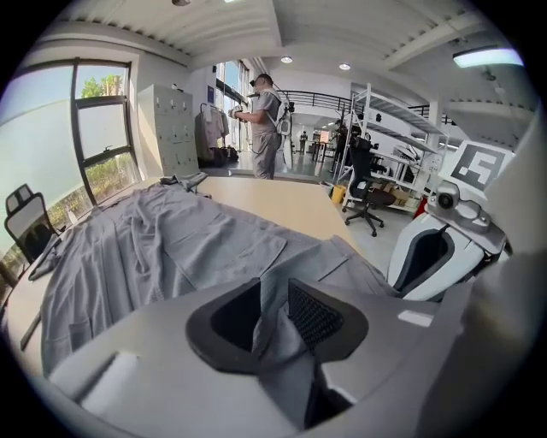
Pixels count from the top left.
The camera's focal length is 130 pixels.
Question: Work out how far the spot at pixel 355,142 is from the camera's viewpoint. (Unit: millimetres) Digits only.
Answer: 1416

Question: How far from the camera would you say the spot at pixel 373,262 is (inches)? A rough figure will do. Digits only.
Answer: 43

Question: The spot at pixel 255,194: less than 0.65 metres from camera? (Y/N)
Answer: Y

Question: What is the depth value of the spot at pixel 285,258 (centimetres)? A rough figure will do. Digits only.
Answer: 19

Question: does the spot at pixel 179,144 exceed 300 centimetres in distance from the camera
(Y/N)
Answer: N

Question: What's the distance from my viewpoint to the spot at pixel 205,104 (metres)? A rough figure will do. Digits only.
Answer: 2.19

